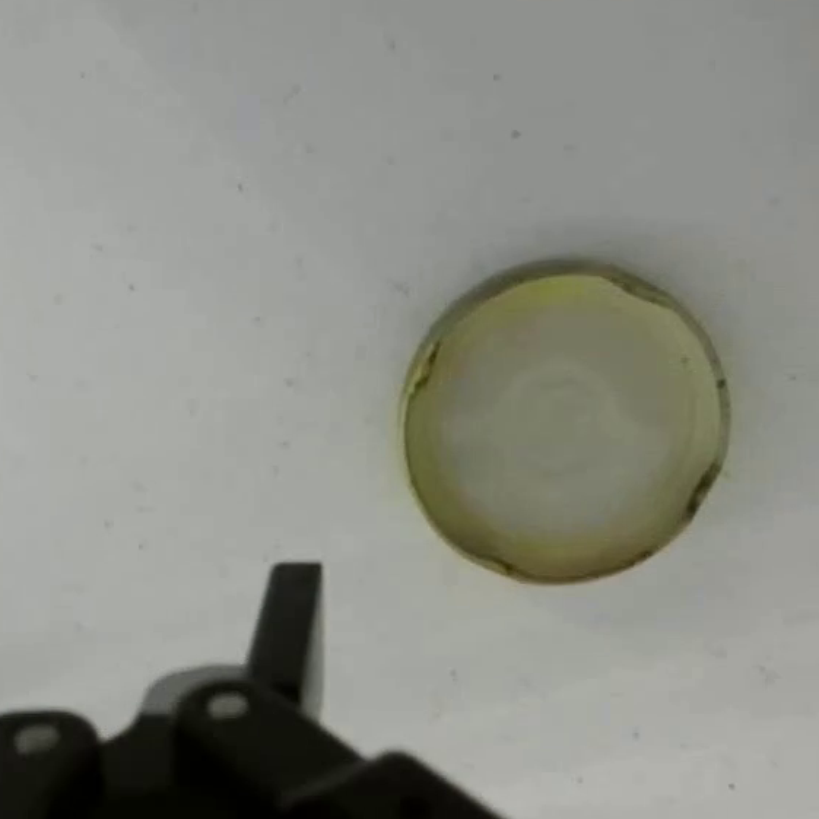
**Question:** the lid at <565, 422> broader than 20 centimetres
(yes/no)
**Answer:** no

